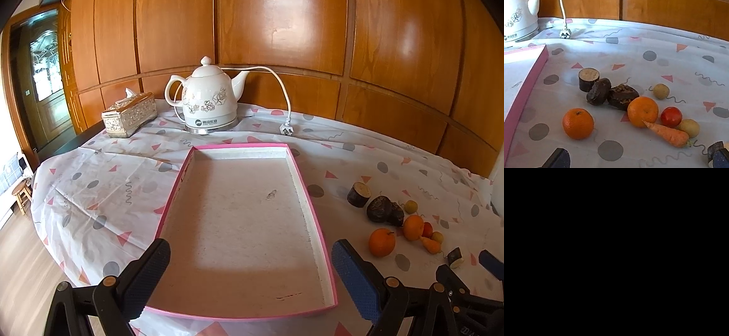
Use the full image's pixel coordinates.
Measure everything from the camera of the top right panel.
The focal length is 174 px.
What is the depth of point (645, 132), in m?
0.226
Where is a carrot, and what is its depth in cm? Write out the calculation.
Position in the image: (669, 133)
Edges: (651, 130), (688, 141)
Size in pixels = sqrt((688 - 651)**2 + (141 - 130)**2) = 39 px
Physical size ~ 4.8 cm
Distance = focal length * physical size / size in pixels = 174 * 4.8 / 39 = 21.4 cm
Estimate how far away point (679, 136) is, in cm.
20.3
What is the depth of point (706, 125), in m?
0.246
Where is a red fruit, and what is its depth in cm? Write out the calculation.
Position in the image: (671, 116)
Edges: (661, 112), (681, 120)
Size in pixels = sqrt((681 - 661)**2 + (120 - 112)**2) = 22 px
Physical size ~ 3.0 cm
Distance = focal length * physical size / size in pixels = 174 * 3.0 / 22 = 23.7 cm
